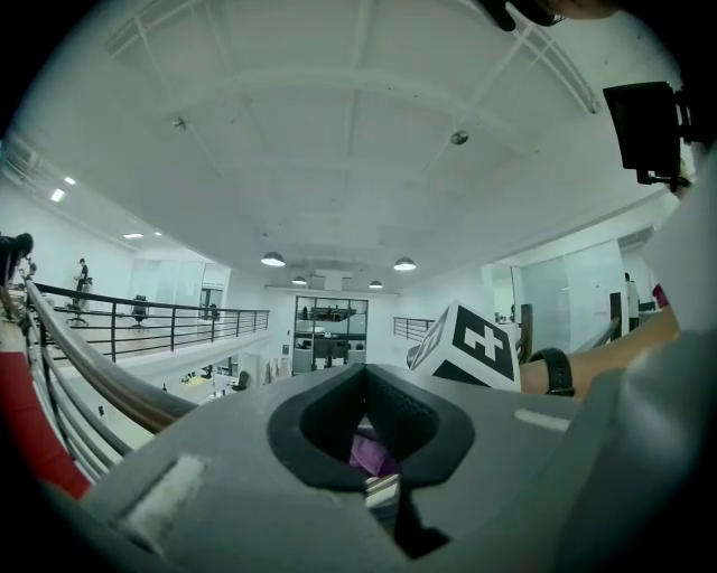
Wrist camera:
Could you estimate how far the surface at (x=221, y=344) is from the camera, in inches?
Around 131.6 inches.
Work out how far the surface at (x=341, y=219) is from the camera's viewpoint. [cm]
Roughly 413.5 centimeters.
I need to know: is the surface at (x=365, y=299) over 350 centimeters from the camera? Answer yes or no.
Yes
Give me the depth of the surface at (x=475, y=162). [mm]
Approximately 2137 millimeters.
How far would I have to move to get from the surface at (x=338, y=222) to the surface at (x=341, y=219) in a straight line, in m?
Looks like 0.128 meters.
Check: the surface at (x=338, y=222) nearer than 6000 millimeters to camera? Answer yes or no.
Yes
